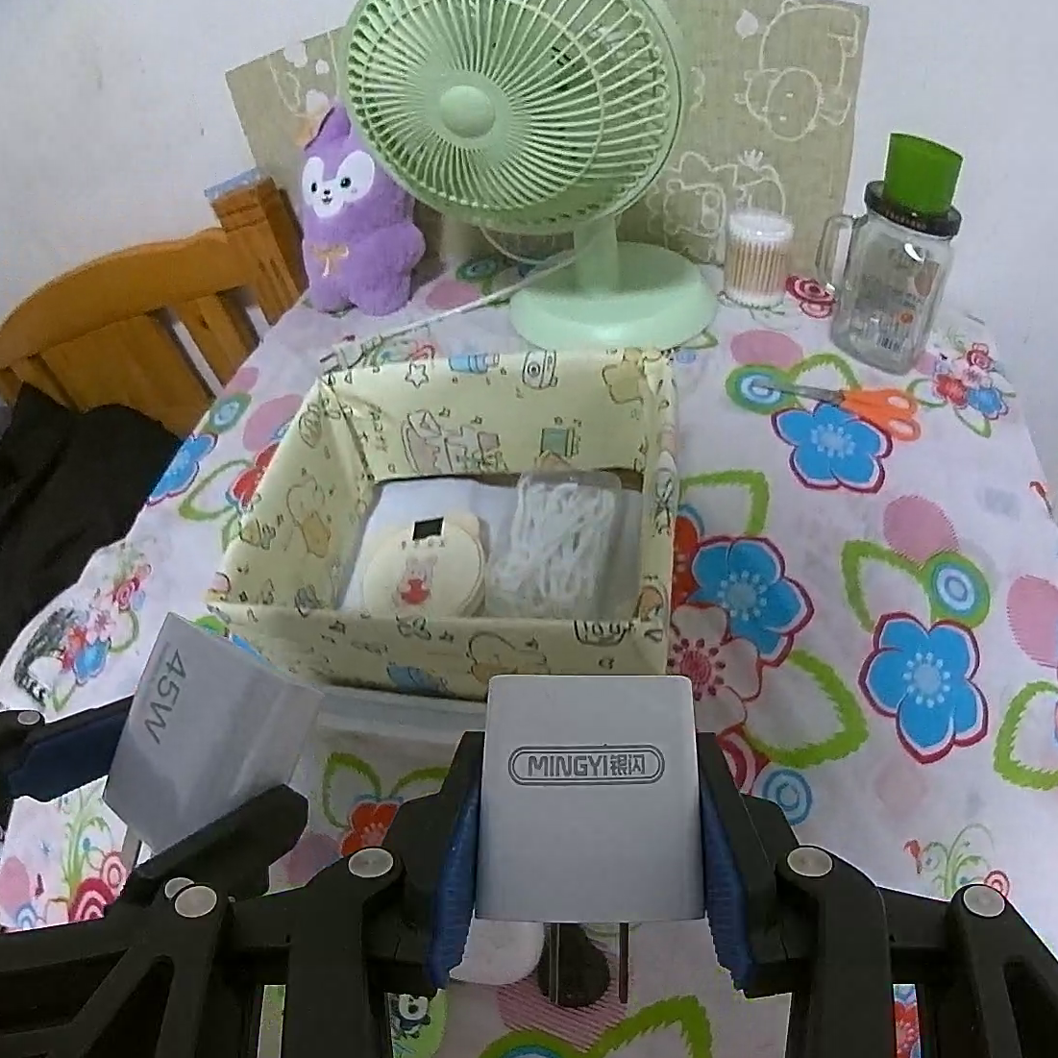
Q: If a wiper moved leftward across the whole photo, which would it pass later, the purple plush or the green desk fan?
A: The purple plush.
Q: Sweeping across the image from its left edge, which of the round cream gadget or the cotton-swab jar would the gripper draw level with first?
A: The round cream gadget.
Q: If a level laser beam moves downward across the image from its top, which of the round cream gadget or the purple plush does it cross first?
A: The purple plush.
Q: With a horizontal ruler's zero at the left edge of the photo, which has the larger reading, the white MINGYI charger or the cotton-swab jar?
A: The cotton-swab jar.
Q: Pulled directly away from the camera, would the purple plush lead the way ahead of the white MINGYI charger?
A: Yes.
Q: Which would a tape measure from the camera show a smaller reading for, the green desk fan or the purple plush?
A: The green desk fan.
